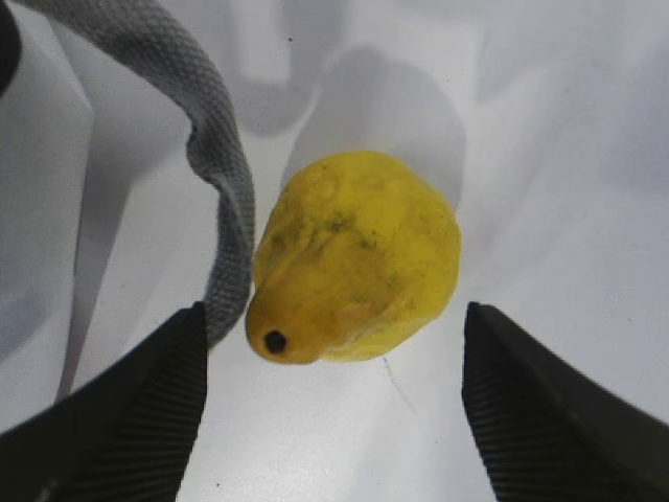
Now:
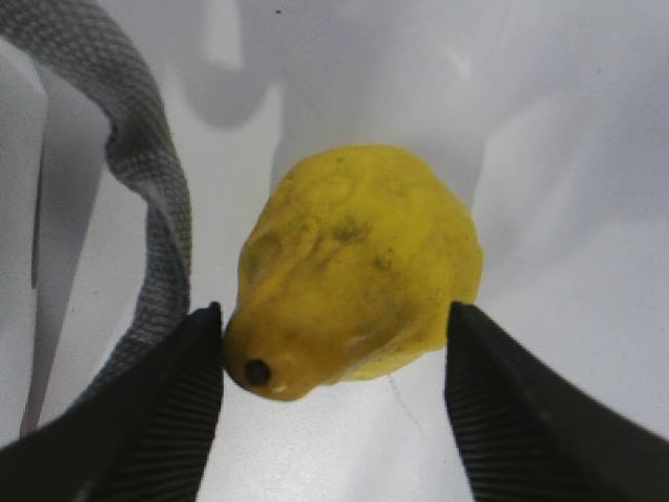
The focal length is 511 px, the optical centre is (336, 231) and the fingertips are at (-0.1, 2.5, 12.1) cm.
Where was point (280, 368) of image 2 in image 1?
[293, 334]
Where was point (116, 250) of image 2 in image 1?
[143, 248]
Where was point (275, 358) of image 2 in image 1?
[287, 327]
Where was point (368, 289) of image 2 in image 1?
[359, 265]
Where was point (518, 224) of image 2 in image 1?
[497, 218]
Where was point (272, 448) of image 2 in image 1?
[279, 429]
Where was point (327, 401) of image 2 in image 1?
[329, 383]
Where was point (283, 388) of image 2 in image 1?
[297, 351]
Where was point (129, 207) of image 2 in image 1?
[156, 210]
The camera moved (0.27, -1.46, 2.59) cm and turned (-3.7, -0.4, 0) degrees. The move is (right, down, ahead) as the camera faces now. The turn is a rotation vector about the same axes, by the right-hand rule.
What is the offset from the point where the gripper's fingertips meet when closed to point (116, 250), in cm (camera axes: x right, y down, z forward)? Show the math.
In image 1: (143, 248)
Lens distortion: small
With the camera's turn undone = (143, 248) rotated by (3.7, 0.4, 0) degrees = (147, 215)
Parallax in y = 215 - 250 = -35 px
Pixels from centre = 215 - 231 = -16 px
Depth = (focal length * move down - pixels from centre * move ahead) / parallax = (511 * (-1.46) - (-16) * 2.59) / (-35) = (-746.06 - (-41.44)) / (-35) = -704.62 / (-35) = 20.1 cm
Right of the camera = (x - centre x) * depth / focal length = (116 - 336) * 20.1 / 511 = -8.7 cm
Down from the camera = (y - centre y) * depth / focal length = (250 - 231) * 20.1 / 511 = 0.7 cm
Offset = (right, down, depth) - fingertips = (-8.7, 0.7, 20.1) - (-0.1, 2.5, 12.1) = (-8.6, -1.8, 8.0) cm
Between the fingers? no
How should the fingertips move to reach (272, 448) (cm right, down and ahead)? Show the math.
In image 1: (279, 429)
Lens distortion: small
With the camera's turn undone = (279, 429) rotated by (3.7, 0.4, 0) degrees = (284, 392)
Parallax in y = 392 - 448 = -56 px
Pixels from centre = 392 - 231 = 161 px
Depth = (focal length * move down - pixels from centre * move ahead) / parallax = (511 * (-1.46) - 161 * 2.59) / (-56) = (-746.06 - 416.99) / (-56) = -1163.05 / (-56) = 20.8 cm
Right of the camera = (x - centre x) * depth / focal length = (272 - 336) * 20.8 / 511 = -2.6 cm
Down from the camera = (y - centre y) * depth / focal length = (448 - 231) * 20.8 / 511 = 8.8 cm
Offset = (right, down, depth) - fingertips = (-2.6, 8.8, 20.8) - (-0.1, 2.5, 12.1) = (-2.5, 6.3, 8.7) cm
Between the fingers? no
